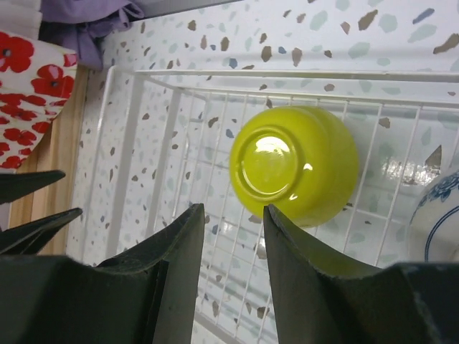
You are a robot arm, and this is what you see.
lateral correction for the blue-patterned bowl @ (434, 223): right
the lime green bowl @ (294, 159) left/right of gripper: right
jaw tips to the dish rack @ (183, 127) forward along the gripper's axis: 24.1 centimetres
the dish rack sideways distance from gripper: left: 7.5 centimetres
forward distance from the gripper tips along the gripper's axis to the lime green bowl @ (294, 159): 5.3 centimetres
